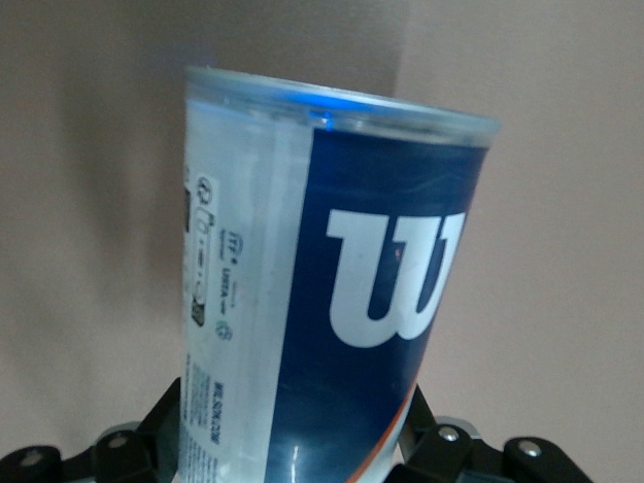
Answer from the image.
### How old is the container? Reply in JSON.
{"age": null, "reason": "can't tell from the photo"}

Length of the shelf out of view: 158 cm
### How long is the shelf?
158 cm

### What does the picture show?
A clear cylindrical container with a dark blue label and a big white W stands tilted between black gripper fingers, in front of a plain beige surface.

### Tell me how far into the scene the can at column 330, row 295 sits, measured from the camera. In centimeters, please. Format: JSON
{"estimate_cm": 8.9}

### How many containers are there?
There is one container.

